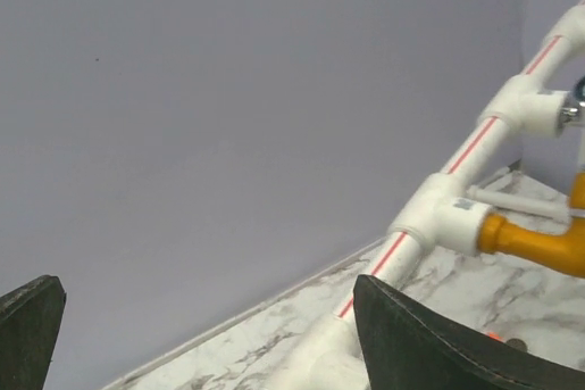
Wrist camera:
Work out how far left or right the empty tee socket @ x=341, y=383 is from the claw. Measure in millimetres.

Right 68 millimetres

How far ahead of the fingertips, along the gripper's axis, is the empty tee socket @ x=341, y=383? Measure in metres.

0.024 metres

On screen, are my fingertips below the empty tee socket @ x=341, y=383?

No

